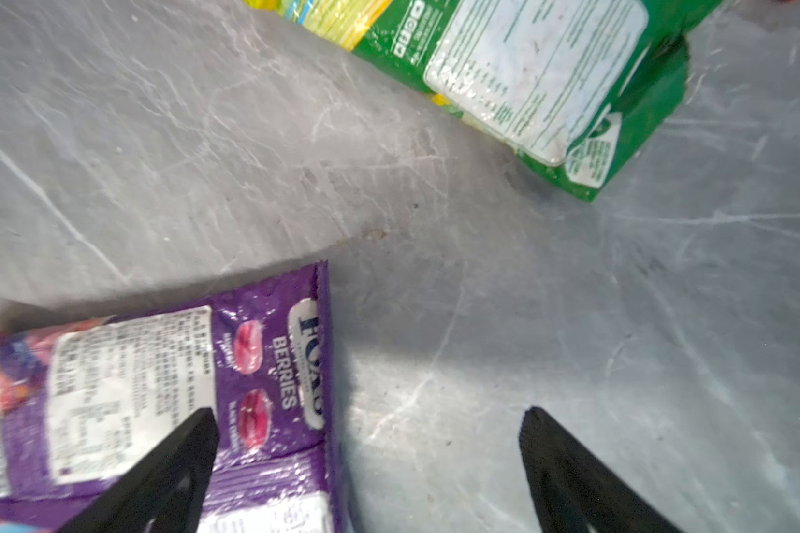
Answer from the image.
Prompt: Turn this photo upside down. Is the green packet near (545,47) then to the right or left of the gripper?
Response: Left.

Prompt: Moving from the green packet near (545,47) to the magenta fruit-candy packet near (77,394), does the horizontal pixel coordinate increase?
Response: No.

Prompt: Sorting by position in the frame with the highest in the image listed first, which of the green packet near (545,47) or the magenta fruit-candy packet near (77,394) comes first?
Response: The green packet.

